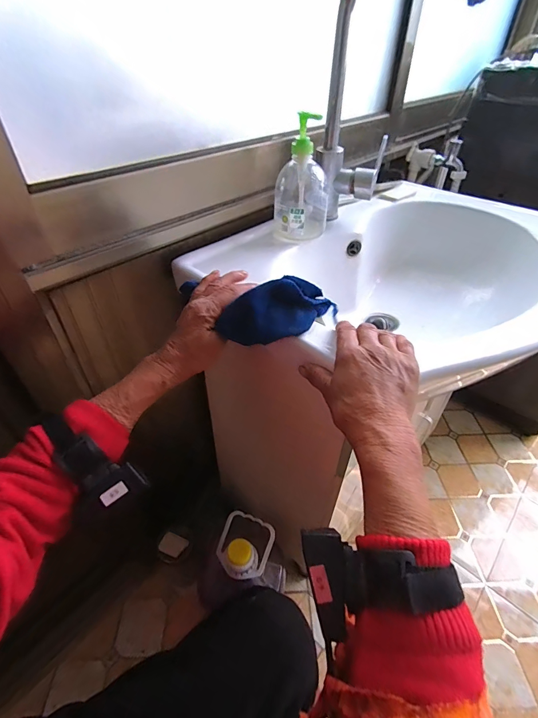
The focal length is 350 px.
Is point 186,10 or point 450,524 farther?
point 450,524

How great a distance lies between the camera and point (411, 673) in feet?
0.672

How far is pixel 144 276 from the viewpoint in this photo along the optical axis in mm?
491

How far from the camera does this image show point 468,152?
747 mm

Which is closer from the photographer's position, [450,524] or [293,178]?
[293,178]

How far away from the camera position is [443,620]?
215mm

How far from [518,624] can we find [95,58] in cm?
106.5

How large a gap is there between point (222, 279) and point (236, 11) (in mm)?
309

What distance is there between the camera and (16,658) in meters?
0.592

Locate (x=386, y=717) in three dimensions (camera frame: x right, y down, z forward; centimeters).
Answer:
(6.6, 20.4, 20.1)

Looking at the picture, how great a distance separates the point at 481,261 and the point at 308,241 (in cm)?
31.1

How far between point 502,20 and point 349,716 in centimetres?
123.4

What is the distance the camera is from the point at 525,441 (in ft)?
3.255

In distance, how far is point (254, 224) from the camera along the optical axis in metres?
0.555

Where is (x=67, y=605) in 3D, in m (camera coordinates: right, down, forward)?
(-0.363, 0.445, 0.641)

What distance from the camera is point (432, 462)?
0.937 metres

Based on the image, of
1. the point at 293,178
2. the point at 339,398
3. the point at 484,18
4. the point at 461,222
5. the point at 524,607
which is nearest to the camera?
the point at 339,398

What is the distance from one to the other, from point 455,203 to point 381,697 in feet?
2.267

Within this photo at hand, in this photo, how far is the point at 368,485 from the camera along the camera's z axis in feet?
0.879

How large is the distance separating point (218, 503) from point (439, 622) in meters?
0.576

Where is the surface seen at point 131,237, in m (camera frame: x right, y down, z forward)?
(-0.163, -0.144, 0.421)

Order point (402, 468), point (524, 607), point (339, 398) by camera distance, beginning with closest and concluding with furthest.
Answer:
point (402, 468), point (339, 398), point (524, 607)

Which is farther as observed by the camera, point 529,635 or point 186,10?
point 529,635
